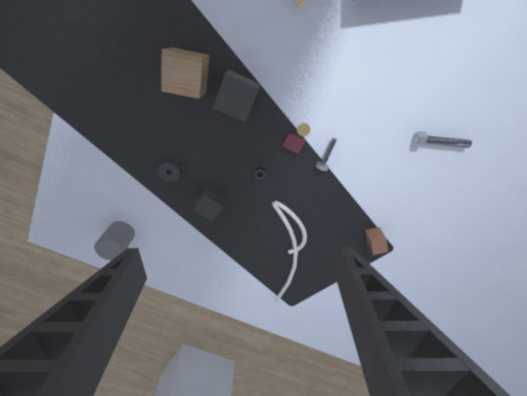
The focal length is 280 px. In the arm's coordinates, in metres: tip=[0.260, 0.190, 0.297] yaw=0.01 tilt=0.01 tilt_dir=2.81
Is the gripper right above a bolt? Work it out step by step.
Bolt: at (326, 156)
Where the gripper would land: (257, 106)
Error right in the picture ~ 0.099 m
Error up in the picture ~ -0.068 m
Picture right, in the arm's axes = (cos(yaw), sin(yaw)) = (cos(0.01), sin(0.01)) = (1.000, 0.010)
Picture up, in the arm's axes = (-sin(yaw), cos(yaw)) = (-0.010, 1.000)
Move = error right * picture right + error up * picture up = 0.099 * (1.000, 0.010) + (-0.068) * (-0.010, 1.000) = (0.100, -0.067) m
Target = tip + move = (0.260, 0.190) + (0.100, -0.067) = (0.360, 0.123) m
Distance to move = sqrt(0.100**2 + (-0.067)**2) = 0.120 m
Lined up (within 0.02 m)? 0.120 >= 0.02, so no
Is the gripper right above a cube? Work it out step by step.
Cube: at (236, 96)
Where the gripper would land: (257, 106)
Error right in the picture ~ -0.024 m
Error up in the picture ~ 0.021 m
Picture right, in the arm's axes = (cos(yaw), sin(yaw)) = (cos(0.01), sin(0.01)) = (1.000, 0.010)
Picture up, in the arm's axes = (-sin(yaw), cos(yaw)) = (-0.010, 1.000)
Move = error right * picture right + error up * picture up = -0.024 * (1.000, 0.010) + 0.021 * (-0.010, 1.000) = (-0.024, 0.021) m
Target = tip + move = (0.260, 0.190) + (-0.024, 0.021) = (0.236, 0.211) m
Distance to move = sqrt((-0.024)**2 + 0.021**2) = 0.032 m
Lined up (within 0.02 m)? 0.032 >= 0.02, so no
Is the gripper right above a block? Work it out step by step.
Block: at (293, 142)
Where the gripper would land: (257, 106)
Error right in the picture ~ 0.051 m
Error up in the picture ~ -0.047 m
Picture right, in the arm's axes = (cos(yaw), sin(yaw)) = (cos(0.01), sin(0.01)) = (1.000, 0.010)
Picture up, in the arm's axes = (-sin(yaw), cos(yaw)) = (-0.010, 1.000)
Move = error right * picture right + error up * picture up = 0.051 * (1.000, 0.010) + (-0.047) * (-0.010, 1.000) = (0.051, -0.046) m
Target = tip + move = (0.260, 0.190) + (0.051, -0.046) = (0.311, 0.144) m
Distance to move = sqrt(0.051**2 + (-0.046)**2) = 0.069 m
Lined up (within 0.02 m)? 0.069 >= 0.02, so no
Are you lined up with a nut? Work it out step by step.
Nut: at (259, 176)
Where the gripper would land: (257, 106)
Error right in the picture ~ 0.002 m
Error up in the picture ~ -0.104 m
Picture right, in the arm's axes = (cos(yaw), sin(yaw)) = (cos(0.01), sin(0.01)) = (1.000, 0.010)
Picture up, in the arm's axes = (-sin(yaw), cos(yaw)) = (-0.010, 1.000)
Move = error right * picture right + error up * picture up = 0.002 * (1.000, 0.010) + (-0.104) * (-0.010, 1.000) = (0.003, -0.104) m
Target = tip + move = (0.260, 0.190) + (0.003, -0.104) = (0.263, 0.086) m
Distance to move = sqrt(0.003**2 + (-0.104)**2) = 0.104 m
Lined up (within 0.02 m)? 0.104 >= 0.02, so no
